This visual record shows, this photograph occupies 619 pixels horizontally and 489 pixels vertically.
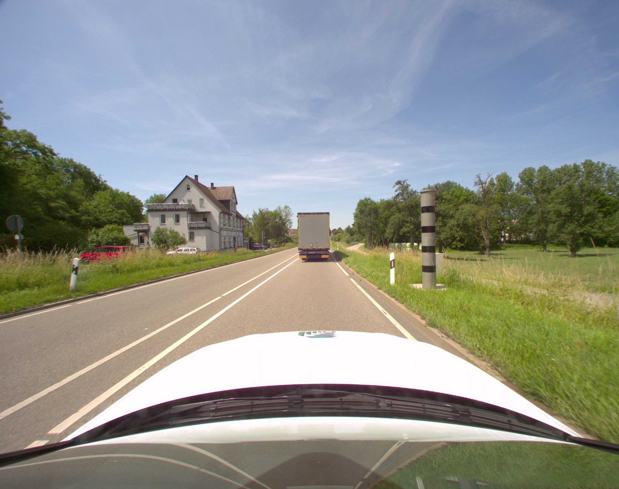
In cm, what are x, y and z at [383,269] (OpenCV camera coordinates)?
(302, 115, 1004)

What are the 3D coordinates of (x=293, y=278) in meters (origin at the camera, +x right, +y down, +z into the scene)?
(-0.90, 1.52, 10.12)

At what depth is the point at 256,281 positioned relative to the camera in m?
9.53

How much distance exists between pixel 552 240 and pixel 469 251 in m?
15.1

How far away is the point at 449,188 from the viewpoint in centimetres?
6694

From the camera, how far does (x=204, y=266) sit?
1427 cm

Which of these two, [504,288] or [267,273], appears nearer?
[504,288]

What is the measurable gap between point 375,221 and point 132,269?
50.0m

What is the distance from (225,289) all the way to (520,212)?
81.3m

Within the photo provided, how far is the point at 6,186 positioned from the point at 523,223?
95672 mm

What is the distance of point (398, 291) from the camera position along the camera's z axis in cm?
590

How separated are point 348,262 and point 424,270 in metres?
8.40

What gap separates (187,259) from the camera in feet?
51.7

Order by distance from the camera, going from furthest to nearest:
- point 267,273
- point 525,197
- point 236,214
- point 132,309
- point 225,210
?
point 525,197 → point 236,214 → point 225,210 → point 267,273 → point 132,309

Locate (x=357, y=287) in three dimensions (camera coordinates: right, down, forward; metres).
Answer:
(1.49, 1.50, 7.92)

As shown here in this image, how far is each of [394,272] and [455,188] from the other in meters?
65.6

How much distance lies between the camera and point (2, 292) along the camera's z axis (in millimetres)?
6616

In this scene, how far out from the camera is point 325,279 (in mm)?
9891

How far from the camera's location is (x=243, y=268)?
14590 mm

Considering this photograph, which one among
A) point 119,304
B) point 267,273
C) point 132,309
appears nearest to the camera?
point 132,309

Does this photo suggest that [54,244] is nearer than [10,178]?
No

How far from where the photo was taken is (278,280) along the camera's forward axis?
31.8ft

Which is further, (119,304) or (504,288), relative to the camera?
(119,304)
